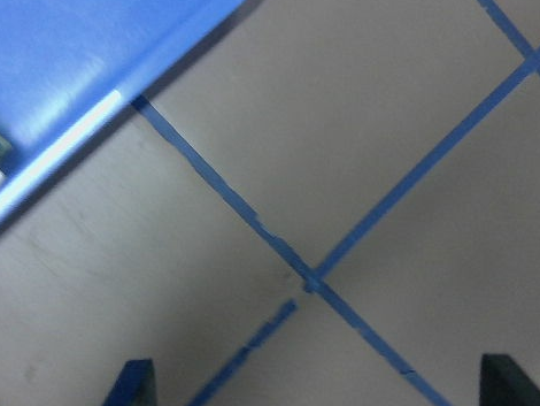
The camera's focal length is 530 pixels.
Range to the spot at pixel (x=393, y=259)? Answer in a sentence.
The z-distance from the camera to the spot at pixel (x=393, y=259) is 0.421 m.

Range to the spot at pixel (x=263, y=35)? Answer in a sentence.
The z-distance from the camera to the spot at pixel (x=263, y=35) is 0.403 m.

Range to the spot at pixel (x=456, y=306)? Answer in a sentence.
The z-distance from the camera to the spot at pixel (x=456, y=306) is 0.424 m.

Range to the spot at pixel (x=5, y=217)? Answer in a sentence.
The z-distance from the camera to the spot at pixel (x=5, y=217) is 0.407 m.

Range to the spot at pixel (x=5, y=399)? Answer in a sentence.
The z-distance from the camera to the spot at pixel (x=5, y=399) is 0.430 m.

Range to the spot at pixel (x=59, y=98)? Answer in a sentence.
The z-distance from the camera to the spot at pixel (x=59, y=98) is 0.377 m.

